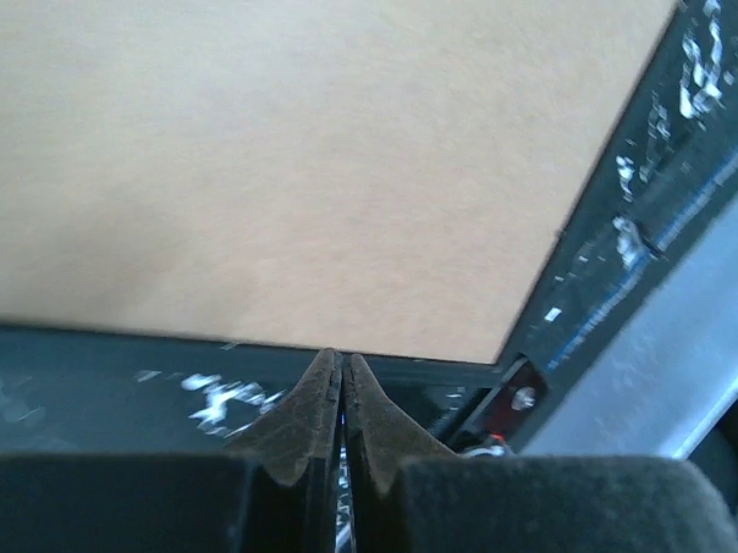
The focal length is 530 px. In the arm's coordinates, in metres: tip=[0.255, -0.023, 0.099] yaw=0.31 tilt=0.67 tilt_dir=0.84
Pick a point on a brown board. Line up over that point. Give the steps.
Brown board: pixel (277, 171)
Going straight down, the gripper lands at: (220, 248)
Gap right in the picture ~ 0.027 m
Gap up in the picture ~ 0.026 m
Picture right, in the arm's axes = (cos(yaw), sin(yaw)) = (cos(0.31), sin(0.31)) = (0.952, 0.305)
Picture up, in the arm's axes = (-sin(yaw), cos(yaw)) = (-0.305, 0.952)
Move = gap right * picture right + gap up * picture up = 0.027 * (0.952, 0.305) + 0.026 * (-0.305, 0.952) = (0.018, 0.033) m
Goal = tip + move = (0.255, -0.023) + (0.018, 0.033) = (0.273, 0.010) m
Length of the move = sqrt(0.018**2 + 0.033**2) = 0.038 m
Lined up before moving (within 0.02 m)? 0.038 >= 0.02, so no
